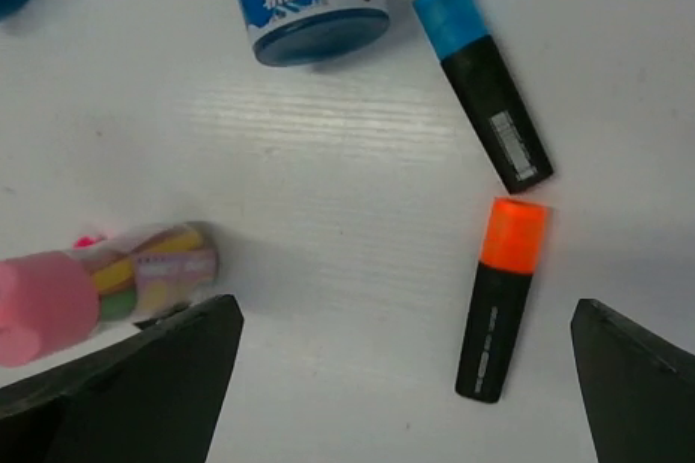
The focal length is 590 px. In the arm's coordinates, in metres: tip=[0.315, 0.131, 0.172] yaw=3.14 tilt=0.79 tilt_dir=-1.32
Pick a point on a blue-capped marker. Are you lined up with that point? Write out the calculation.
Blue-capped marker: at (477, 72)
Where the gripper would land if lowered straight down: (486, 243)
Offset right in the picture: about -0.004 m
Offset up in the picture: about 0.081 m
Picture right, in the arm's axes = (cos(yaw), sin(yaw)) = (cos(3.14), sin(3.14)) = (-1.000, 0.002)
Picture up, in the arm's axes = (-sin(yaw), cos(yaw)) = (-0.002, -1.000)
Move = offset right * picture right + offset up * picture up = -0.004 * (-1.000, 0.002) + 0.081 * (-0.002, -1.000) = (0.004, -0.081) m
Goal = tip + move = (0.315, 0.131) + (0.004, -0.081) = (0.319, 0.050) m
Distance to move = sqrt(0.004^2 + (-0.081)^2) = 0.081 m
Lined up (within 0.02 m)? 0.081 >= 0.02, so no
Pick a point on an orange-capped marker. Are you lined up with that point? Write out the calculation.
Orange-capped marker: at (517, 224)
Where the gripper would land if lowered straight down: (486, 243)
Offset right in the picture: about 0.015 m
Offset up in the picture: about 0.010 m
Picture right, in the arm's axes = (cos(yaw), sin(yaw)) = (cos(3.14), sin(3.14)) = (-1.000, 0.002)
Picture up, in the arm's axes = (-sin(yaw), cos(yaw)) = (-0.002, -1.000)
Move = offset right * picture right + offset up * picture up = 0.015 * (-1.000, 0.002) + 0.010 * (-0.002, -1.000) = (-0.015, -0.010) m
Goal = tip + move = (0.315, 0.131) + (-0.015, -0.010) = (0.300, 0.121) m
Distance to move = sqrt((-0.015)^2 + (-0.010)^2) = 0.018 m
Lined up (within 0.02 m)? 0.018 < 0.02, so yes
